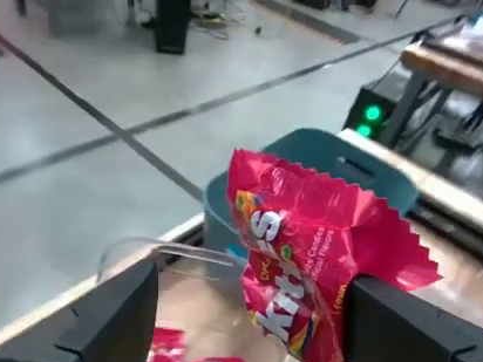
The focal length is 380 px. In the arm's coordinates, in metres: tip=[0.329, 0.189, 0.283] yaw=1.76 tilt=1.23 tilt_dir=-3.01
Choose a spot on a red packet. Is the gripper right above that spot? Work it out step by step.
Red packet: at (311, 272)
Where the gripper would land: (247, 280)
Error right in the image: about 0.011 m
Error up in the image: about -0.010 m (measured in the arm's xy plane; from this camera angle, the point appears above the landing spot)
Image right, in the arm's axes = (cos(yaw), sin(yaw)) = (cos(1.76), sin(1.76)) = (-0.188, 0.982)
Image up, in the arm's axes = (-sin(yaw), cos(yaw)) = (-0.982, -0.188)
Move = error right * image right + error up * image up = 0.011 * (-0.188, 0.982) + (-0.010) * (-0.982, -0.188) = (0.008, 0.013) m
Target = tip + move = (0.329, 0.189) + (0.008, 0.013) = (0.337, 0.202) m
Length of the move = sqrt(0.008^2 + 0.013^2) = 0.015 m
Lined up (within 0.02 m)? 0.015 < 0.02, so yes
